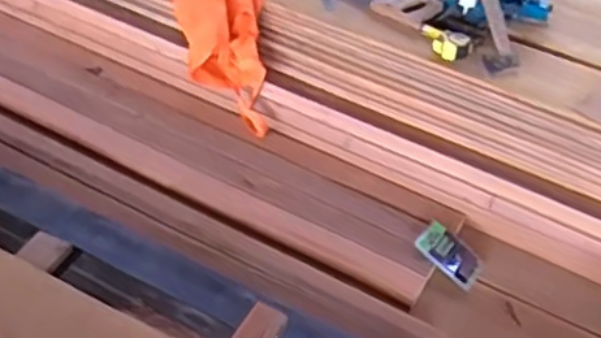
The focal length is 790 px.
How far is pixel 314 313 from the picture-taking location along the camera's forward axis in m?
1.65

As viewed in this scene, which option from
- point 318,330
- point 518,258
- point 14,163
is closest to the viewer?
point 318,330

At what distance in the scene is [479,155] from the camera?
184.9cm

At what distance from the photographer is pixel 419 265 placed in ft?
5.91

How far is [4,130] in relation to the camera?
2.11m

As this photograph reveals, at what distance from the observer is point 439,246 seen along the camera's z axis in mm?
1802

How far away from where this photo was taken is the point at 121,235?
5.787 feet

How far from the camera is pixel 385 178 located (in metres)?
1.89

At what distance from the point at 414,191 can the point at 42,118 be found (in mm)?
1083

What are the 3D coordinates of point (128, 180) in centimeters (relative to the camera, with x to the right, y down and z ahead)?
(-41.3, 2.7, 190.9)

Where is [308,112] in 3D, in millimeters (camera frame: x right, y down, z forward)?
(21, -142, 1994)

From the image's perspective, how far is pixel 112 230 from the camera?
176.4 cm

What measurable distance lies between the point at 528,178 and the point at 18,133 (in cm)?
129.0

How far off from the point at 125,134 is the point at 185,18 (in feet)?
1.21

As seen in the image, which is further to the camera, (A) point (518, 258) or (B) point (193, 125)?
(B) point (193, 125)

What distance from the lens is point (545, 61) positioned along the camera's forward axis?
6.058 ft

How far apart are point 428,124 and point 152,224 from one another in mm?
682

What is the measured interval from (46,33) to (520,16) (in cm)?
131.0

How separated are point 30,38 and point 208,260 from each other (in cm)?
98.9

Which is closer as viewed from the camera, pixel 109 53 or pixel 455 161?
pixel 455 161

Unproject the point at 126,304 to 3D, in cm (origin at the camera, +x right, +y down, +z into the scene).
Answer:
(-39.8, 31.2, 181.2)

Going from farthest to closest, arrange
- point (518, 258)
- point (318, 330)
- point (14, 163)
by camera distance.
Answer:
point (14, 163), point (518, 258), point (318, 330)
